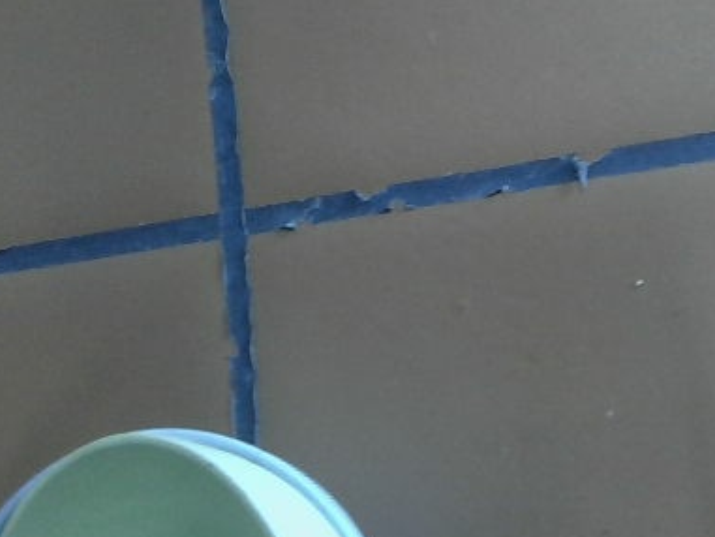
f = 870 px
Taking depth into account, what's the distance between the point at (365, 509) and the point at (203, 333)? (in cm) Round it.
approx 9 cm
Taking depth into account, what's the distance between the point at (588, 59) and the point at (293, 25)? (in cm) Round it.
approx 11 cm
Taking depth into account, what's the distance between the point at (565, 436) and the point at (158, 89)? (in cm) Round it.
approx 20 cm
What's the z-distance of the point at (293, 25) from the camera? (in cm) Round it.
About 33 cm.
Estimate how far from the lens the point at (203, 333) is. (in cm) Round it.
The camera is 33 cm from the point at (203, 333).
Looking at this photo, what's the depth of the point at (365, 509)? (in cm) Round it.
30 cm or so.
